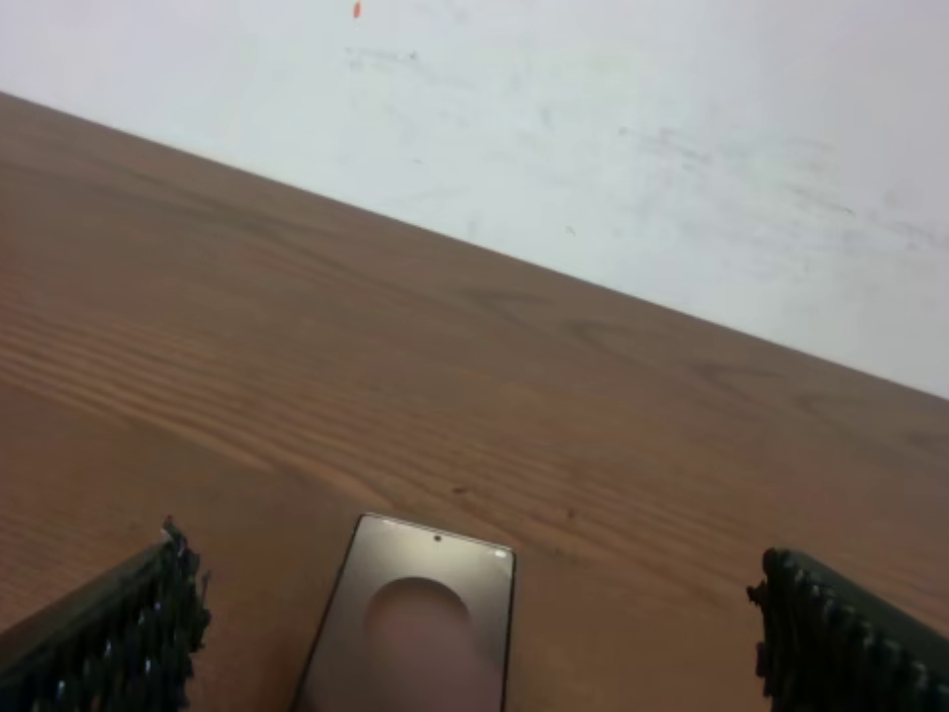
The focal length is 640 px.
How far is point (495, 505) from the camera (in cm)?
34.3
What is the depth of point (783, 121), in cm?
53.7
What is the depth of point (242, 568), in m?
0.27
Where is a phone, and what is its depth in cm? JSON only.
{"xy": [410, 649], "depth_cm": 25.2}
